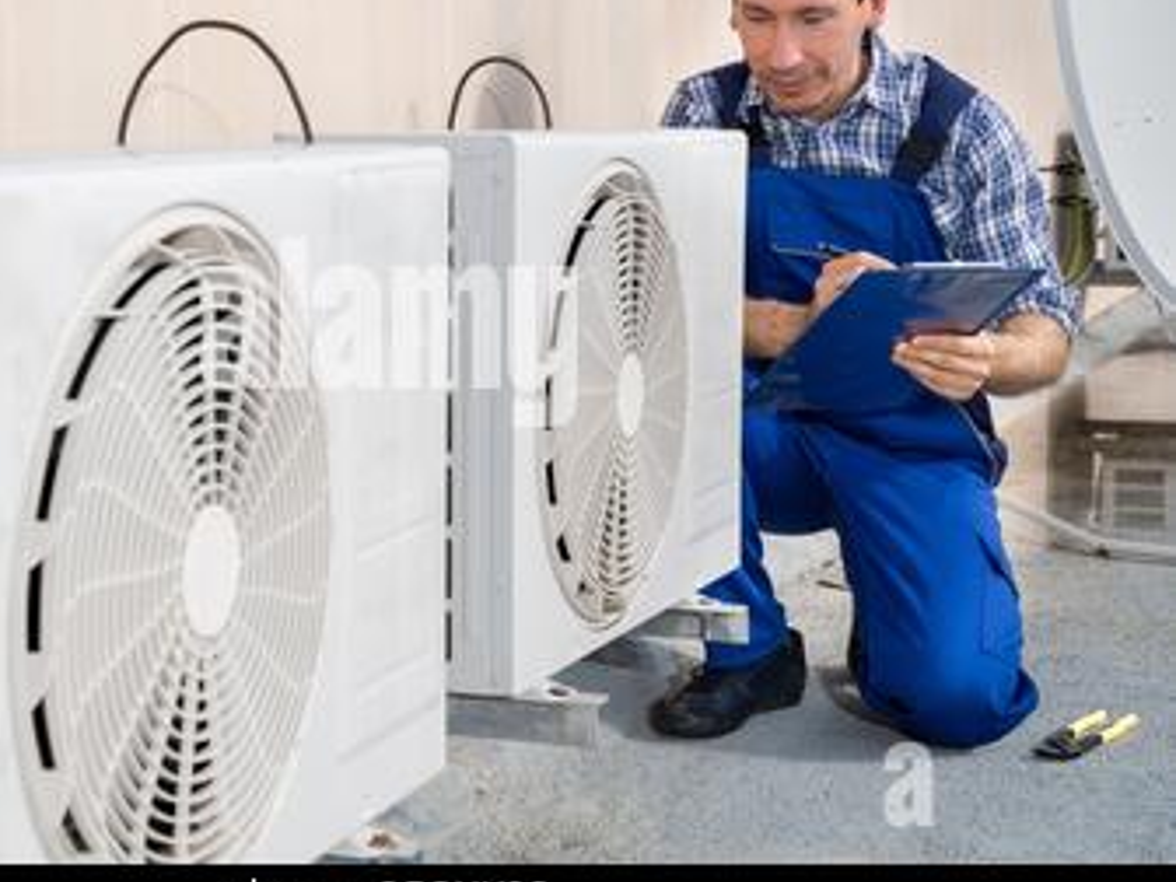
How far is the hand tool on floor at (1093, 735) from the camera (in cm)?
316.0
